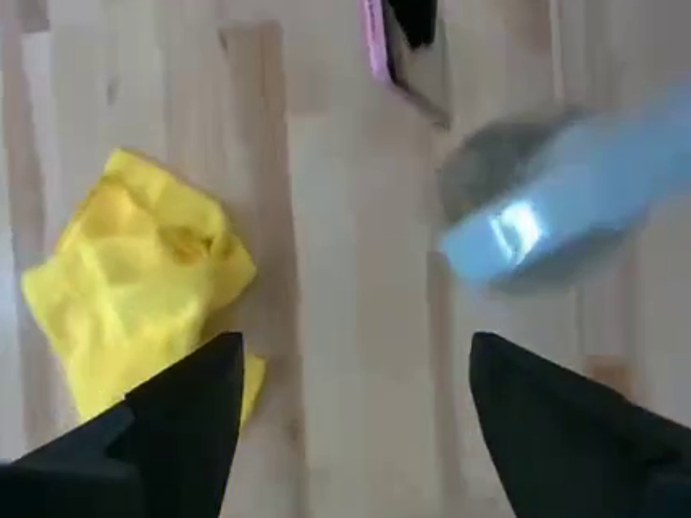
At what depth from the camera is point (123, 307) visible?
347mm

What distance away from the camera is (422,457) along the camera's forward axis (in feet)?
1.24

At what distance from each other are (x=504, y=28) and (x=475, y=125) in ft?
0.23

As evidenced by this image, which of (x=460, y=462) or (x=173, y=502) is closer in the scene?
(x=173, y=502)

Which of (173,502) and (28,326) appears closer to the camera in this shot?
(173,502)

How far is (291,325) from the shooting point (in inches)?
15.26

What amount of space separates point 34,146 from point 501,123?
0.36 meters

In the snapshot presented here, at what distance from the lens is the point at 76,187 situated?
0.40 meters

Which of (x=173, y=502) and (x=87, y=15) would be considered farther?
(x=87, y=15)

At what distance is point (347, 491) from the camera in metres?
0.38

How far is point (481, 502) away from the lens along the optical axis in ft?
1.23

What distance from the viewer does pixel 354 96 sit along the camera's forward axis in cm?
38.4

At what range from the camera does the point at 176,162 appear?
396mm

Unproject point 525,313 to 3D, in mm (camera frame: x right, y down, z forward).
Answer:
(125, 38, 373)

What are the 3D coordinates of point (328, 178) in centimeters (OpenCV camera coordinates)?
(-1.3, -5.9, 38.5)

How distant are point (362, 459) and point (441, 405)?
70 mm

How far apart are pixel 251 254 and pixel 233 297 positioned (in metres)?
0.04

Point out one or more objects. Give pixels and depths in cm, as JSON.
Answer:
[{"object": "cloth", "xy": [138, 283], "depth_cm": 34.4}]
